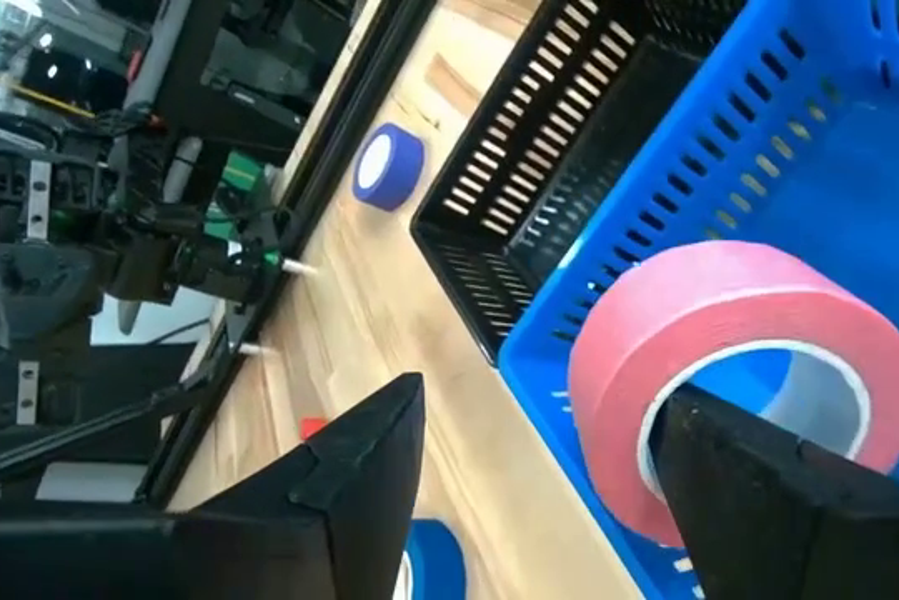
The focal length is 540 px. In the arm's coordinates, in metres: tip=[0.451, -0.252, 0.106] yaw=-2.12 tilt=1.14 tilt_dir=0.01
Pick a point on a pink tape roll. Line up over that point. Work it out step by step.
Pink tape roll: pixel (746, 382)
Going straight down, the gripper lands at: (770, 468)
Error right in the image: about 0.001 m
Error up in the image: about 0.027 m
Image right, in the arm's axes = (cos(yaw), sin(yaw)) = (cos(-2.12), sin(-2.12)) = (-0.522, -0.853)
Image up, in the arm's axes = (-sin(yaw), cos(yaw)) = (0.853, -0.522)
Move = error right * image right + error up * image up = 0.001 * (-0.522, -0.853) + 0.027 * (0.853, -0.522) = (0.023, -0.015) m
Goal = tip + move = (0.451, -0.252) + (0.023, -0.015) = (0.474, -0.267) m
Length of the move = sqrt(0.023^2 + (-0.015)^2) = 0.027 m
Lined up before the move (within 0.02 m)? 0.027 >= 0.02, so no
